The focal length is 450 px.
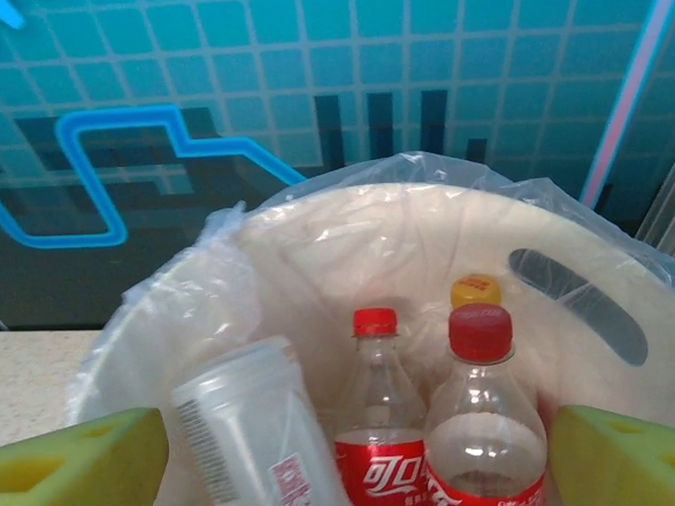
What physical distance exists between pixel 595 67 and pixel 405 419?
0.29 metres

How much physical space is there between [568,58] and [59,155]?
436mm

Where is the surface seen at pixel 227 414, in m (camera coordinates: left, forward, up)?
(0.052, 0.213, -0.077)

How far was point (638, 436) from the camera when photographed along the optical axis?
0.238 feet

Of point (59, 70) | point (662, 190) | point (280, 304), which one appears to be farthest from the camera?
point (662, 190)

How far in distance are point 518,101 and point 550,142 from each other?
0.164 feet

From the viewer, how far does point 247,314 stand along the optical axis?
0.824ft

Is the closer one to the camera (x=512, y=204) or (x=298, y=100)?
(x=512, y=204)

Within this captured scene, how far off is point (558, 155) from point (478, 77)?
0.10m

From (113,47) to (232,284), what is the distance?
230 millimetres

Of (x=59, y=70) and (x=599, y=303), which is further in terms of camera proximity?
(x=59, y=70)

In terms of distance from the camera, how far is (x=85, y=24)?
33.6 cm

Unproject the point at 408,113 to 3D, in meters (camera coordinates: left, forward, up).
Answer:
(-0.058, 0.367, 0.114)

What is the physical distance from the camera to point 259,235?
257 mm

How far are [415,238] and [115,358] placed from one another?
18.4 centimetres

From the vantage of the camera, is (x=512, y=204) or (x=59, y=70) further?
(x=59, y=70)

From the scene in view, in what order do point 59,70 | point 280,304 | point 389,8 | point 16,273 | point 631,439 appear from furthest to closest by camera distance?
point 16,273 > point 59,70 > point 389,8 > point 280,304 > point 631,439

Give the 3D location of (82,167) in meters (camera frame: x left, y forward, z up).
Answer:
(0.237, 0.424, 0.080)

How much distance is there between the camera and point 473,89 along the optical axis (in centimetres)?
34.8

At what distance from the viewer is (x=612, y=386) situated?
0.800ft

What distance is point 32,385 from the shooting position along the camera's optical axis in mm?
542

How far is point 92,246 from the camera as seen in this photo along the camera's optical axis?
0.49 m

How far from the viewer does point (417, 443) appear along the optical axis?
10.48 inches
